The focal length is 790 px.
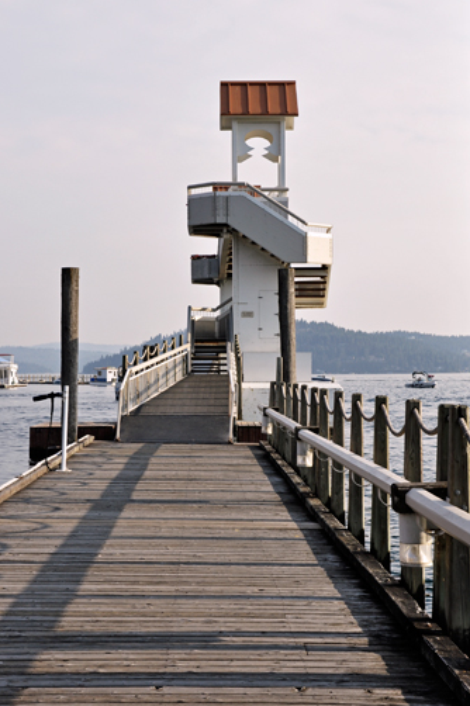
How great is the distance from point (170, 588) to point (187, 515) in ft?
9.66

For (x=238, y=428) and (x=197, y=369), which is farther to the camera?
(x=197, y=369)

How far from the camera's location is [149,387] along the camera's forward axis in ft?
73.8

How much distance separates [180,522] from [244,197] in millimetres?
27484

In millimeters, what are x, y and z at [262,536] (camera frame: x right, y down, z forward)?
(279, 1863, 8045)

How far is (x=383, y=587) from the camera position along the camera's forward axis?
5805mm

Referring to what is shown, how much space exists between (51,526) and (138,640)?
377 cm

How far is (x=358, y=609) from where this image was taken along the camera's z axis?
5.66 m

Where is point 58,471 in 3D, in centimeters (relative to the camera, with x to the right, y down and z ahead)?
(-284, 191, 1269)

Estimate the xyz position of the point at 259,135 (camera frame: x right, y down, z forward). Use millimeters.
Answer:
(1253, -11064, 39615)

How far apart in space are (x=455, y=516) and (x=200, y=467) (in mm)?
9363

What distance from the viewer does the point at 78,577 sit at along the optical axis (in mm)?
6440

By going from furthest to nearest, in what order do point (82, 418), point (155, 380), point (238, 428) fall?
point (82, 418) > point (155, 380) > point (238, 428)

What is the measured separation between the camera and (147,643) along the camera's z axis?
4.90m

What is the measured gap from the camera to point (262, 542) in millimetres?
7779

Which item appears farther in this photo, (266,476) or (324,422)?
(266,476)

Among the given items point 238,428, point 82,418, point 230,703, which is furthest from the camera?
point 82,418

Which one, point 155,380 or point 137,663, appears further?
point 155,380

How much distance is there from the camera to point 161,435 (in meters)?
18.2

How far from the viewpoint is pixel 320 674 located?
4.43 metres

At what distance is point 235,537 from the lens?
7.95 meters

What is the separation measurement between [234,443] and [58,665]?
13.1 meters

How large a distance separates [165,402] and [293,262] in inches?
575
